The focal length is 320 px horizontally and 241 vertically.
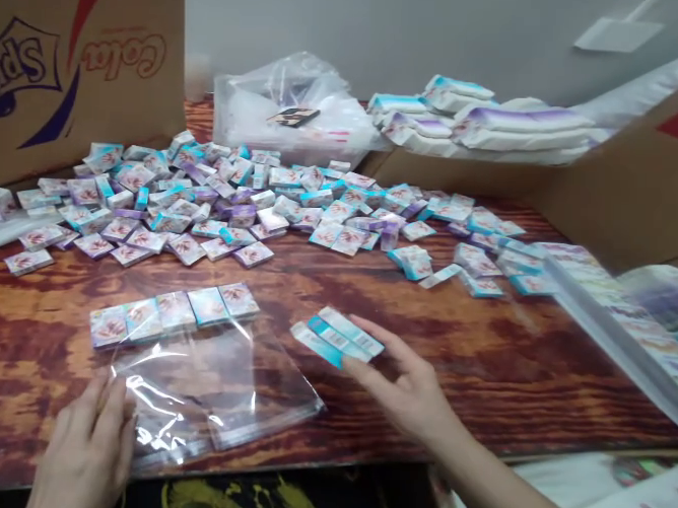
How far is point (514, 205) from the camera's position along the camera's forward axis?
36.08 inches

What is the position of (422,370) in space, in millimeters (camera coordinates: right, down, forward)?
(66, 138, 351)

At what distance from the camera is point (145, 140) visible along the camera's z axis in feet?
1.640

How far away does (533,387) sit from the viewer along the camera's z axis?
1.894 feet

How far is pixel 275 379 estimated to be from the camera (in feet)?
1.379

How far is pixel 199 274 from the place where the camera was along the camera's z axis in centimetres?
47.8

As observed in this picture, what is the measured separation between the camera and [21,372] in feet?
0.976

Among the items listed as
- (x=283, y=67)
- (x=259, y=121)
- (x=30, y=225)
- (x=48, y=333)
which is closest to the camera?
(x=48, y=333)

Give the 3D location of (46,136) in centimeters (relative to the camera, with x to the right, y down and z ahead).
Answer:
(-42.3, -23.4, 34.3)

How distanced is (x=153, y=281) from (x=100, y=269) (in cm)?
9.0

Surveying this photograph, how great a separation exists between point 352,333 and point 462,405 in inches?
10.50

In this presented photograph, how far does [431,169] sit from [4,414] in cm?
93.8

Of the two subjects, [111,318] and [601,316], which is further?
[601,316]

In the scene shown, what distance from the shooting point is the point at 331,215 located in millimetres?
620

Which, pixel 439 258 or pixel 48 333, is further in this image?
pixel 439 258

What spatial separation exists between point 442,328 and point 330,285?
178mm

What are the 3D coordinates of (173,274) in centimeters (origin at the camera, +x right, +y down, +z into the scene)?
(-25.4, 4.9, 45.9)

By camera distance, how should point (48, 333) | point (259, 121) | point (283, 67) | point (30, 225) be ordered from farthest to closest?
point (283, 67) > point (259, 121) > point (30, 225) > point (48, 333)

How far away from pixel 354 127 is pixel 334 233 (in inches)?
11.37

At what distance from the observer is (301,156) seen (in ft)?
2.195

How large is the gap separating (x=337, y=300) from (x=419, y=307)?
13.3 centimetres

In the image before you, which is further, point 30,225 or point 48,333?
point 30,225

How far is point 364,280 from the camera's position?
0.594 m
